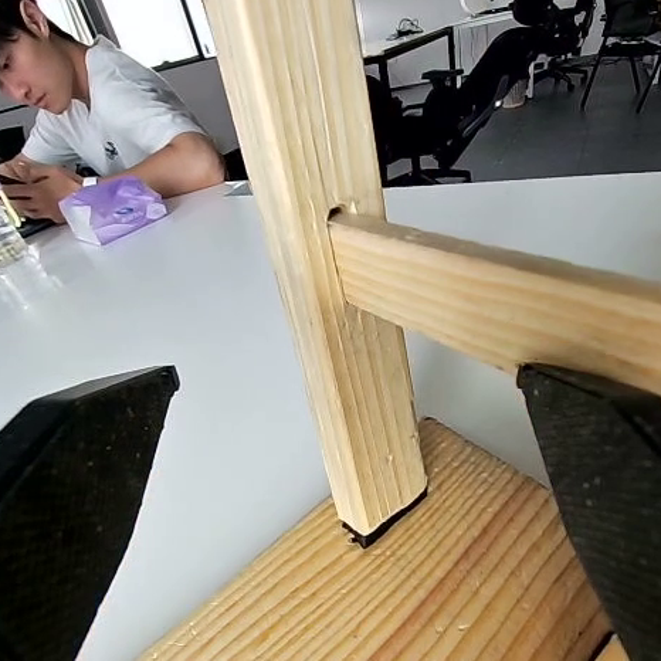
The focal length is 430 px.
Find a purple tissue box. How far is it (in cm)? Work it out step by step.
Location: (115, 207)
Edge pixels: (71, 227), (151, 189)
Size in pixels = √((151 - 71)² + (227 - 189)²) = 89 px
True size ≈ 12.8 cm
Depth = focal length × true size / size in pixels = 430 × 12.8 / 89 = 61.8 cm
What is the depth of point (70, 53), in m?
0.846
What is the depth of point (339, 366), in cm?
14.4
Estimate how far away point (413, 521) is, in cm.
17.7
